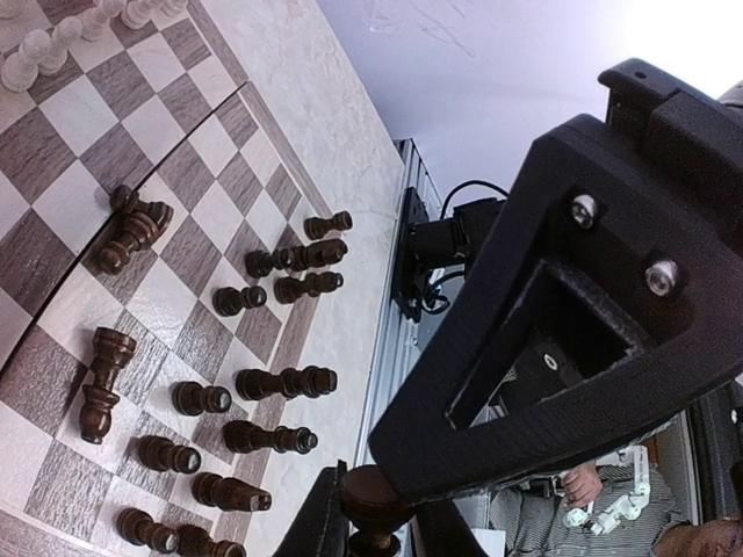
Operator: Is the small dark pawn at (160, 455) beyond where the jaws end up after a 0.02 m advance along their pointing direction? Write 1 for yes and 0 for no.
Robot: 1
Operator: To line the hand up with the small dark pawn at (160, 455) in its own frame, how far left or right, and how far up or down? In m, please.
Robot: 0.08 m to the left, then 0.04 m down.
